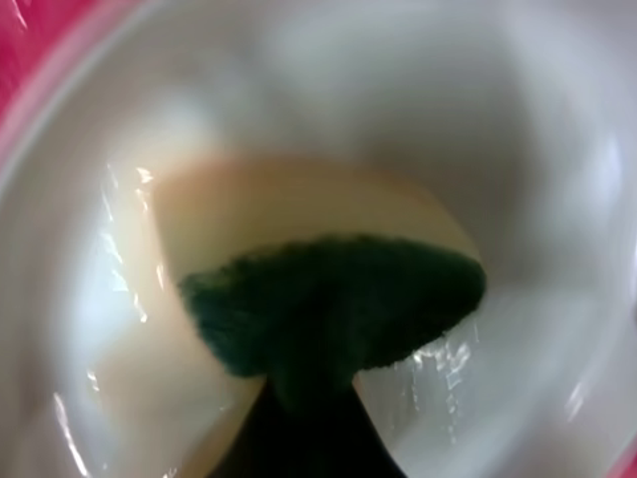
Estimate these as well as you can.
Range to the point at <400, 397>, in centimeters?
Roughly 12.4cm.
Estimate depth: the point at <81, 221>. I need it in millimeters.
Its depth is about 78mm.
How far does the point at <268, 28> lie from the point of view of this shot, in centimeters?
I'd estimate 7.8cm.
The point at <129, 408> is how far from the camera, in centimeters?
Around 9.3cm.
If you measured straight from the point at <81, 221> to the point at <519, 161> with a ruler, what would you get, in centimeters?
It's about 10.0cm.
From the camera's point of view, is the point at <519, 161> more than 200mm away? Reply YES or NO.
NO
